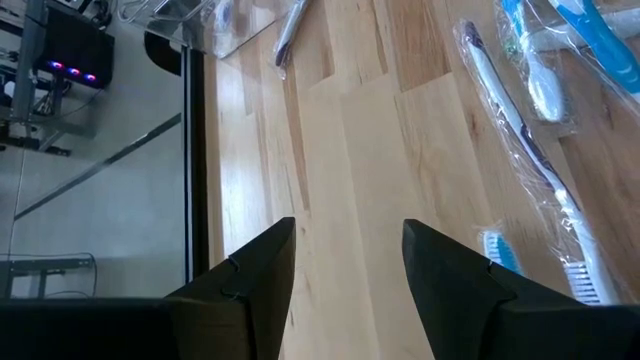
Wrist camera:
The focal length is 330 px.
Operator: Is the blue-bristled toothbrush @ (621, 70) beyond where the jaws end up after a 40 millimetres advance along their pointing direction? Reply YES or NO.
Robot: YES
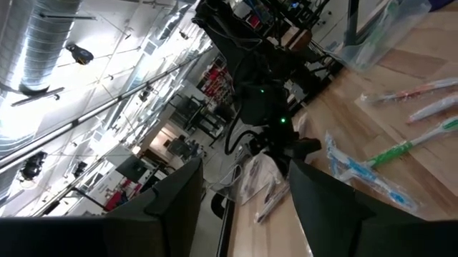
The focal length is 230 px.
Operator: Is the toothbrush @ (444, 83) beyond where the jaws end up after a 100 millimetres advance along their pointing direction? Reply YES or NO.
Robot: YES
